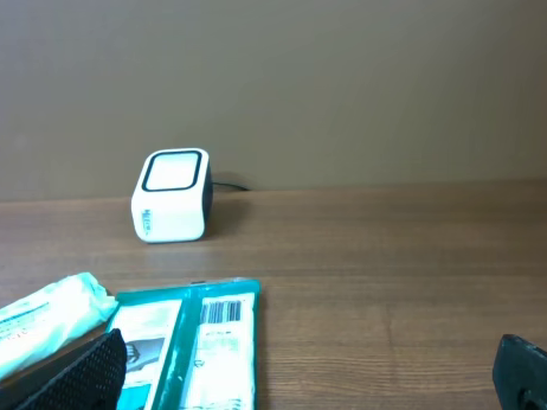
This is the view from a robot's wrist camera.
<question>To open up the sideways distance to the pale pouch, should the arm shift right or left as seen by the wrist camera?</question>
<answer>right</answer>
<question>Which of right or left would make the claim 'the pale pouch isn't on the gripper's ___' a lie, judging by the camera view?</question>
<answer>left</answer>
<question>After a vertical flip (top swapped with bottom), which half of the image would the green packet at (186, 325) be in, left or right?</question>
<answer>left</answer>
